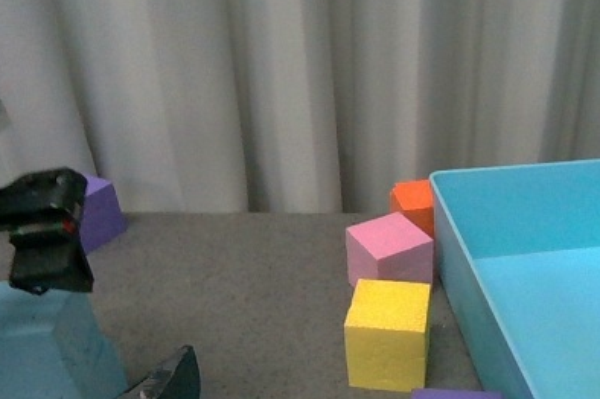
How far are you from the yellow cube at <387, 325>? Measure from the fingertips. Answer in mm.
326mm
